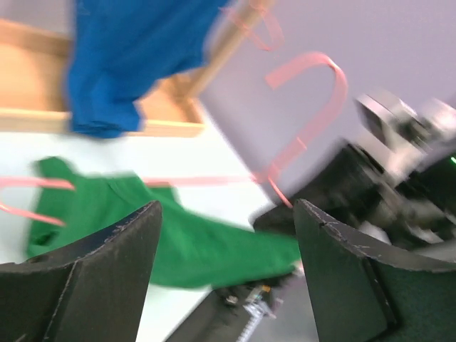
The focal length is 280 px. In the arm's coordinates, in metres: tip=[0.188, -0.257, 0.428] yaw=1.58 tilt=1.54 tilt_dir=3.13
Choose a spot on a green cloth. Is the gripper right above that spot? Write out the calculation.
Green cloth: pixel (201, 252)
Where the gripper would land: (60, 322)
Offset right in the image ≈ 0.071 m
Offset up in the image ≈ 0.037 m
Image right, in the arm's axes = (cos(yaw), sin(yaw)) = (cos(1.58), sin(1.58)) = (-0.009, 1.000)
Image up, in the arm's axes = (-sin(yaw), cos(yaw)) = (-1.000, -0.009)
Move = offset right * image right + offset up * image up = 0.071 * (-0.009, 1.000) + 0.037 * (-1.000, -0.009) = (-0.038, 0.071) m
Goal = tip + move = (0.188, -0.257) + (-0.038, 0.071) = (0.150, -0.186) m
Distance to move = sqrt((-0.038)^2 + 0.071^2) = 0.081 m
Lined up (within 0.02 m)? 0.081 >= 0.02, so no
